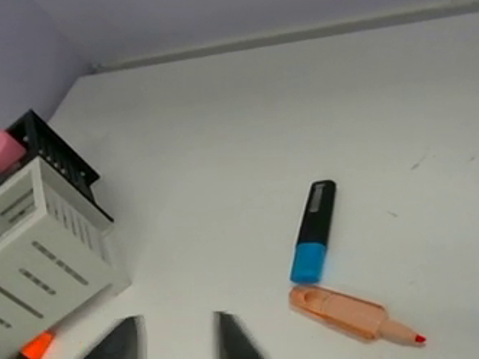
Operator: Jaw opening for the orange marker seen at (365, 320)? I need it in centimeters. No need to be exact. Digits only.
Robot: 3
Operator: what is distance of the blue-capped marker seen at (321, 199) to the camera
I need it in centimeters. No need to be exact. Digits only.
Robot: 50
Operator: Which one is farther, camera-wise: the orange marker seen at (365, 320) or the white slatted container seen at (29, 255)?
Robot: white slatted container
